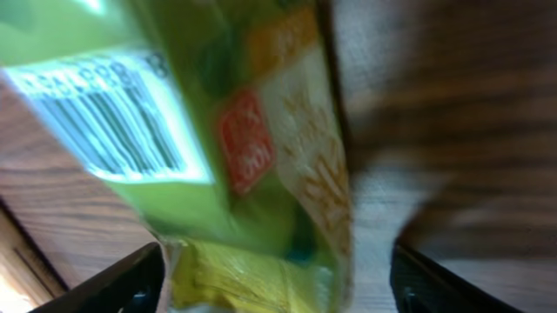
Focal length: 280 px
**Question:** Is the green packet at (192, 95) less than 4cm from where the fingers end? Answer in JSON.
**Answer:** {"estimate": false}

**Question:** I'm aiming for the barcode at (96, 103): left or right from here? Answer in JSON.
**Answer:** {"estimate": "left"}

